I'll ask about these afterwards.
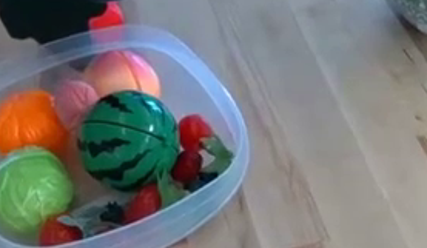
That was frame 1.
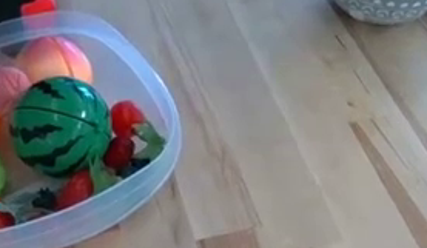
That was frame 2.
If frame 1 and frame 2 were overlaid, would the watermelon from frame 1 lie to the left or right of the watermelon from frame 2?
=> right
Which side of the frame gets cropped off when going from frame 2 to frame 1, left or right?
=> right
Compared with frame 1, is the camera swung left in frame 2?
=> no
